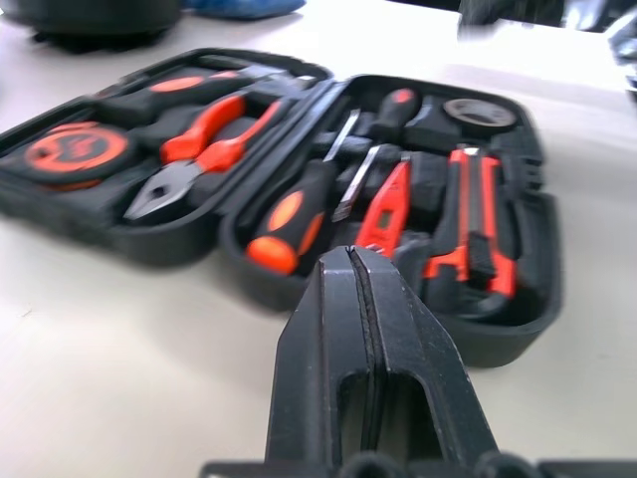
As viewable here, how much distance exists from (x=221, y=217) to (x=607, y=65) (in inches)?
21.70

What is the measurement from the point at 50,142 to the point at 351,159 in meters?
0.164

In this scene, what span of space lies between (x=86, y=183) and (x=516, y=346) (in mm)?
200

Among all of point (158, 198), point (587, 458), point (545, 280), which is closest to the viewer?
point (587, 458)

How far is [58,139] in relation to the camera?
0.683 ft

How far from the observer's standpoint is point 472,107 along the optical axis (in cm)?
29.6

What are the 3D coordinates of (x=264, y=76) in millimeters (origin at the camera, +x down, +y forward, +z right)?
(-133, 314, -42)

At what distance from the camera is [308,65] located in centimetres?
33.5

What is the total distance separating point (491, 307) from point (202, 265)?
0.125 m

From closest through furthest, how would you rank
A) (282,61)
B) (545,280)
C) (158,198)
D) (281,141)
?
(545,280), (158,198), (281,141), (282,61)

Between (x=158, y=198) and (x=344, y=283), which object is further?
(x=158, y=198)

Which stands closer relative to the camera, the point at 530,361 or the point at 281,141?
the point at 530,361

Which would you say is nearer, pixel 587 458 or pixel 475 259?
pixel 587 458

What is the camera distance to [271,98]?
283 mm

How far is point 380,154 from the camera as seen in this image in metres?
0.231

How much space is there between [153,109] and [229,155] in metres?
0.076

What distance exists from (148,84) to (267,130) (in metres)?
0.116

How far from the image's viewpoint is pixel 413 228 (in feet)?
0.665

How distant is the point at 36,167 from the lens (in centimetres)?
18.9

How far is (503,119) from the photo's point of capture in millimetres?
280

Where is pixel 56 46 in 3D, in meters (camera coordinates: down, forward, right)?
(-0.209, 0.412, -0.277)

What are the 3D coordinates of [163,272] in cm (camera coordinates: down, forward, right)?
(1.4, 17.8, -6.9)

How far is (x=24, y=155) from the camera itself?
194 mm
